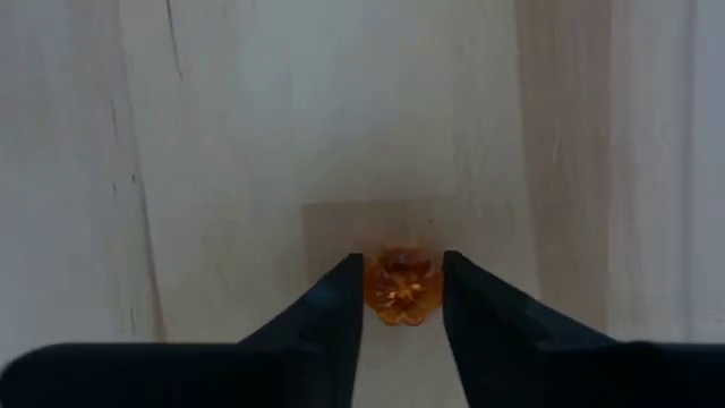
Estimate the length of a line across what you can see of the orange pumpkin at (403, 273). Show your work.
True span ≈ 2.2 cm
Endpoints: (403, 247), (403, 323)
Apparent span = 323 - 247 = 76 px
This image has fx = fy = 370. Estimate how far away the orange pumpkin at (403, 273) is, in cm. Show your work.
Distance from the camera = focal length · true span / apparent span = 370 · 2.2 / 76 = 10.7 cm
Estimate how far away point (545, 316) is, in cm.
6.9
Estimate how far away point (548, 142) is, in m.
0.108
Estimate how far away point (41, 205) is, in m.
0.109
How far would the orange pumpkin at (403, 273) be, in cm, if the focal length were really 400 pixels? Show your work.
Distance from the camera = focal length · true span / apparent span = 400 · 2.2 / 76 = 11.6 cm
